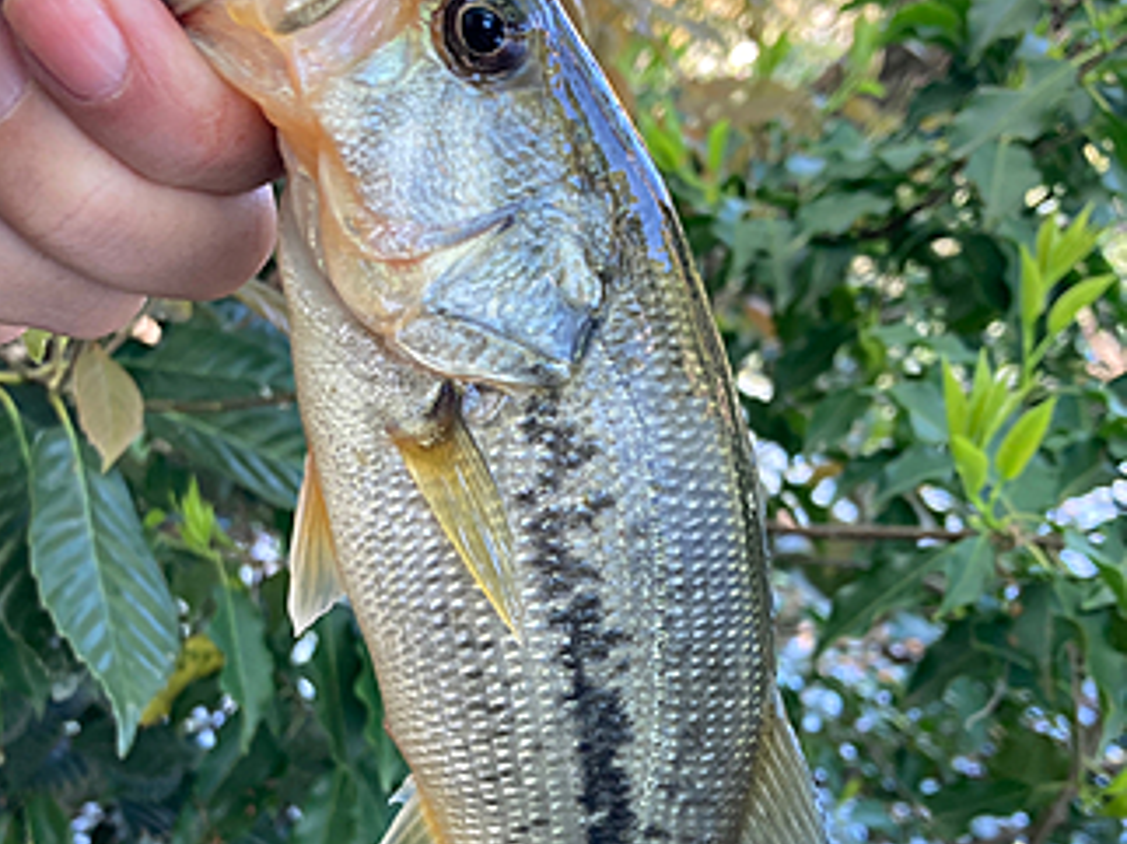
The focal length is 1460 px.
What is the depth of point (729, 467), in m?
0.275
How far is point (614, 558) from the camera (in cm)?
27.5
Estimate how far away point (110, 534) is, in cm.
34.3
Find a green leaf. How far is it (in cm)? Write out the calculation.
Pixel: (99, 576)
Opposite edges: (50, 429), (131, 744)
Apparent size = sqrt((131 - 50)^2 + (744 - 429)^2) = 325 px
Actual size ≈ 7.5 cm
Distance = focal length * actual size / apparent size = 1460 * 7.5 / 325 = 33.7 cm
